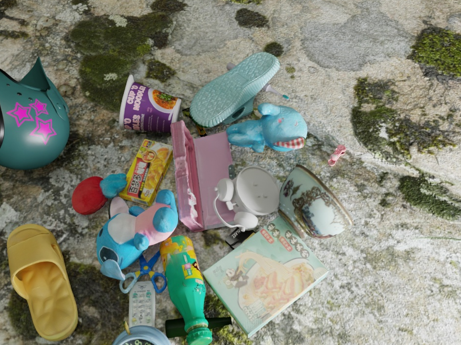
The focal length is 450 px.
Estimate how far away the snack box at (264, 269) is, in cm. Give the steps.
Edges: (225, 308), (306, 245)
Physical size ≈ 19.5 cm
Size in pixels = √((306 - 225)² + (308 - 245)²) = 103 px
Depth = focal length · physical size / size in pixels = 450 · 19.5 / 103 = 85.2 cm
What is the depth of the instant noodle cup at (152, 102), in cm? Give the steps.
Edges: (121, 99), (179, 113)
Physical size ≈ 13.8 cm
Size in pixels = √((179 - 121)² + (113 - 99)²) = 60 px
Depth = focal length · physical size / size in pixels = 450 · 13.8 / 60 = 103.5 cm
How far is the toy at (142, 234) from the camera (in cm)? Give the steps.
Edges: (98, 261), (171, 191)
Physical size ≈ 20.1 cm
Size in pixels = √((171 - 98)² + (261 - 191)²) = 101 px
Depth = focal length · physical size / size in pixels = 450 · 20.1 / 101 = 89.6 cm
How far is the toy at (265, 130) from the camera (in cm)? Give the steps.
Edges: (226, 129), (307, 126)
Physical size ≈ 18.0 cm
Size in pixels = √((307 - 226)² + (129 - 126)²) = 81 px
Depth = focal length · physical size / size in pixels = 450 · 18.0 / 81 = 100.0 cm
